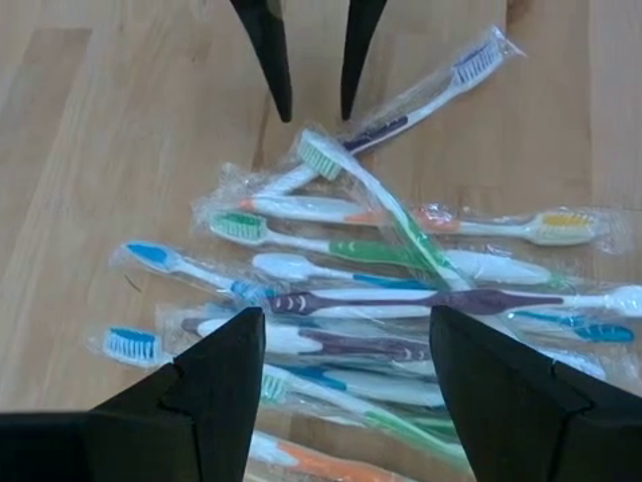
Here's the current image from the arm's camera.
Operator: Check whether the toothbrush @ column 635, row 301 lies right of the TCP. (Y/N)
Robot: Y
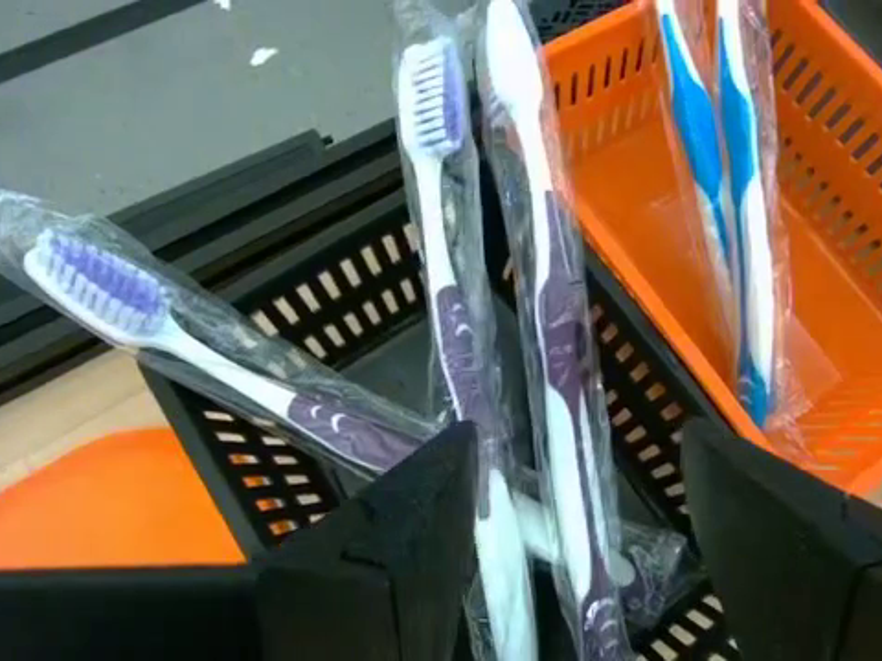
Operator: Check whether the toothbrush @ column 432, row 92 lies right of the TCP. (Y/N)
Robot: N
